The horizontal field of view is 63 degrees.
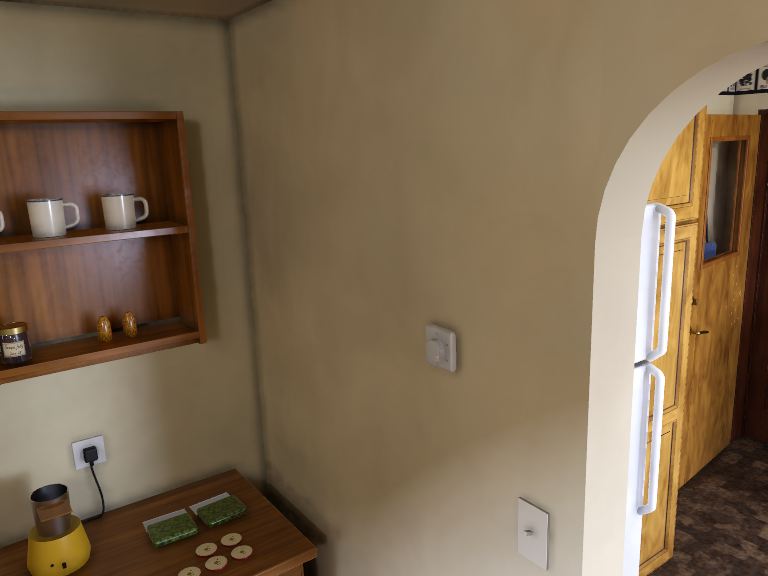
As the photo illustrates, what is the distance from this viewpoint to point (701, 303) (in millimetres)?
3282

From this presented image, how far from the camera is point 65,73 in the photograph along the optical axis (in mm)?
1641

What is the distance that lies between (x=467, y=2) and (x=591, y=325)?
0.583 metres

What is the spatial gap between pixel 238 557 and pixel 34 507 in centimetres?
52.1

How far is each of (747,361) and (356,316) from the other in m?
3.322

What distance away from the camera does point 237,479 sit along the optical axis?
2.037 m

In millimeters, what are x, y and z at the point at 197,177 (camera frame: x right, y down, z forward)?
(-556, -330, 1885)

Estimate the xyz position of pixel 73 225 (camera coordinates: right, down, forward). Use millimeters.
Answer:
(-794, -160, 1616)

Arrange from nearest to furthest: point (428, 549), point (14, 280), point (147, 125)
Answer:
point (428, 549) → point (14, 280) → point (147, 125)

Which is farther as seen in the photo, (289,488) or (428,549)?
(289,488)

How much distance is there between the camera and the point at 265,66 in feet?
5.630

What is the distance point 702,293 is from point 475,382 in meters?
2.531

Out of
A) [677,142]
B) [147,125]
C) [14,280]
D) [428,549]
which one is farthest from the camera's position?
[677,142]

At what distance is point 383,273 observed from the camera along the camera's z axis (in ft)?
4.640

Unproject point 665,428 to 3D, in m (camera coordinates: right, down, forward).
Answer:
(1.122, 0.560, 2.520)

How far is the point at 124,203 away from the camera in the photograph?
1.649m

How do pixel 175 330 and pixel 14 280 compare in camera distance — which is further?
pixel 175 330

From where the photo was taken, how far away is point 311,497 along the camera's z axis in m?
1.916

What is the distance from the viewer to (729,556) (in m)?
2.895

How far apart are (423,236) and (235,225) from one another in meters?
0.893

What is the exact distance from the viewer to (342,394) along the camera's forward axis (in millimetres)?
1656

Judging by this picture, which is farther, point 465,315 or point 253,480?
point 253,480

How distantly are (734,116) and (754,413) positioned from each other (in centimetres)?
188.0
